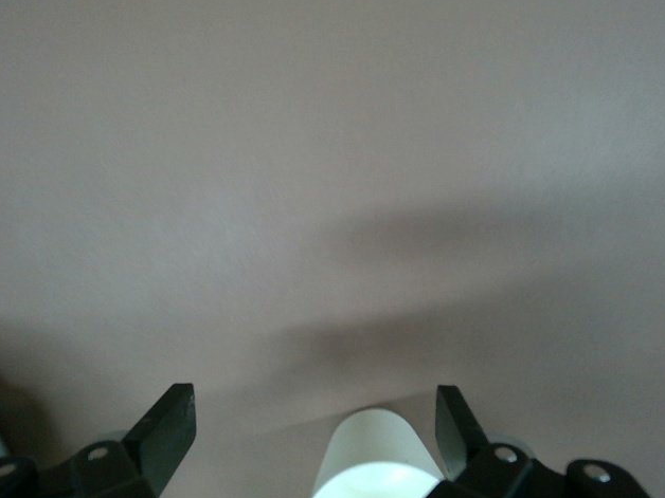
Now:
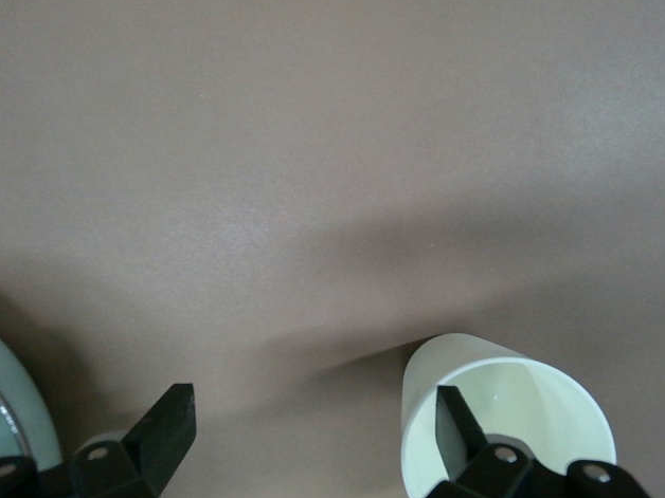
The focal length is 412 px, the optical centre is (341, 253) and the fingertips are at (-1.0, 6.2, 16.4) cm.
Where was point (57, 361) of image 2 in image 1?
[23, 417]
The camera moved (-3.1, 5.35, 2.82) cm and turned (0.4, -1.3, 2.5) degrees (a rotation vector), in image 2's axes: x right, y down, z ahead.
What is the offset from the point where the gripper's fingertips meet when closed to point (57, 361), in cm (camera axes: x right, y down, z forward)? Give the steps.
Match in image 1: (23, 417)
Lens distortion: small
Corrected for the turn = (23, 417) rotated by (-0.4, 1.3, -2.5) degrees = (44, 431)
Disparity in y = 431 - 361 = 70 px
Pixels from centre = 431 - 253 = 178 px
Depth = (focal length * move down - pixels from centre * move ahead) / disparity = (412 * 5.35 - 178 * 2.82) / 70 = (2204.2 - 501.96) / 70 = 1702.24 / 70 = 24.3 cm
Right of the camera ≈ -16.9 cm
Down from the camera ≈ 6.5 cm
Offset = (right, down, depth) - fingertips = (-16.9, 6.5, 24.3) - (-1.0, 6.2, 16.4) = (-15.9, 0.3, 7.9) cm
Between the fingers? no
